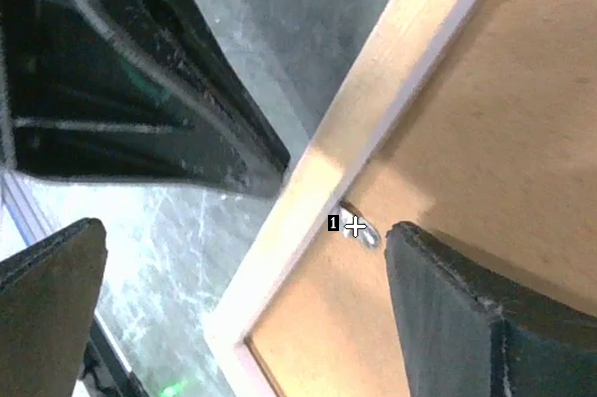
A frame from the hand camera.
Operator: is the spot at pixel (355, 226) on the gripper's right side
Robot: Yes
